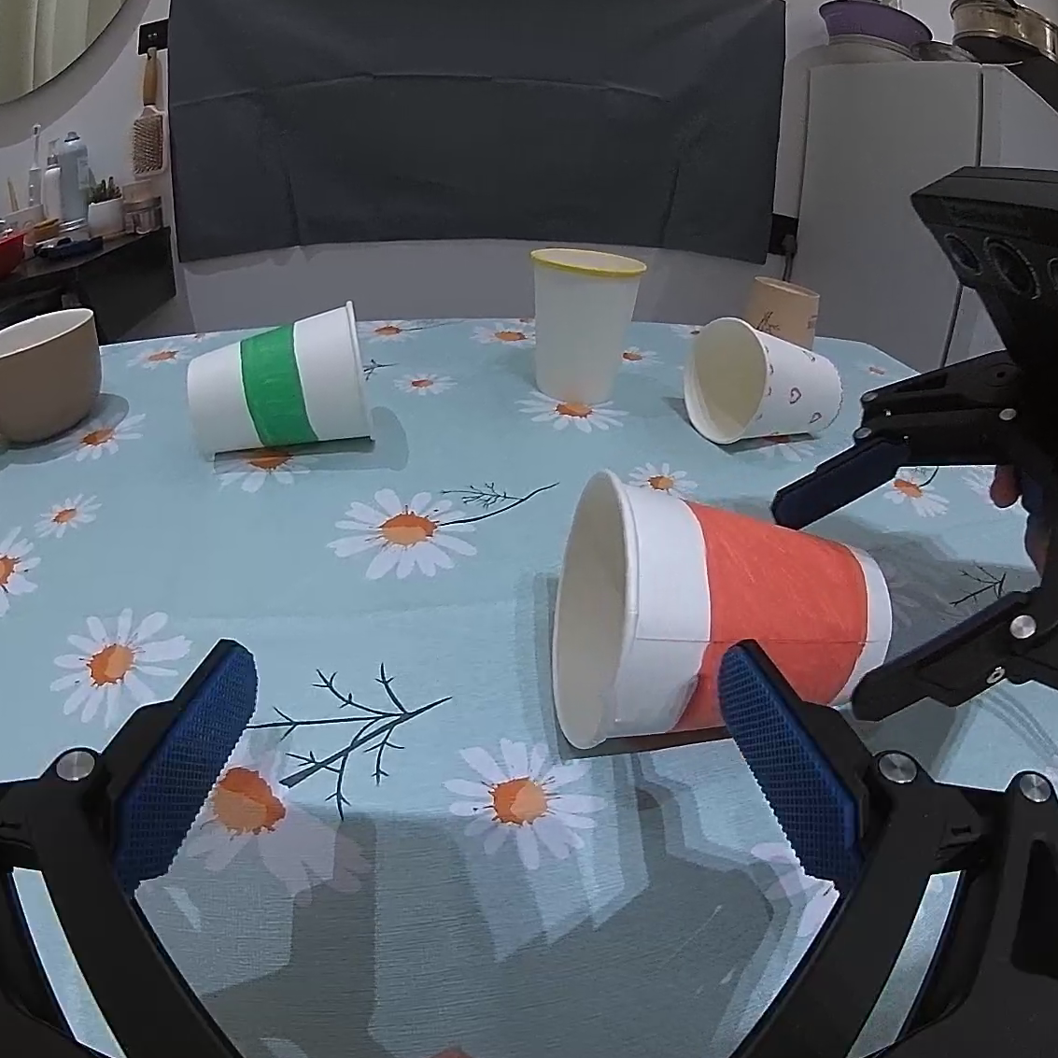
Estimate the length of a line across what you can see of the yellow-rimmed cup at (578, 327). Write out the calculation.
True span ≈ 5.7 cm
Edges: (534, 324), (626, 331)
Apparent span = √((626 - 534)² + (331 - 324)²) = 92 px
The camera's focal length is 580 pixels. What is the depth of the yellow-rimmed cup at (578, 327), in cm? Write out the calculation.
Distance = focal length · true span / apparent span = 580 · 5.7 / 92 = 35.9 cm
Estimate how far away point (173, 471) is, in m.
0.27
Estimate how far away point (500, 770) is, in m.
0.14
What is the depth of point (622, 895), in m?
0.11
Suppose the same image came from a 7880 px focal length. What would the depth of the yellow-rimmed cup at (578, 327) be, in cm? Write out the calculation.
Distance = focal length · true span / apparent span = 7880 · 5.7 / 92 = 488.2 cm
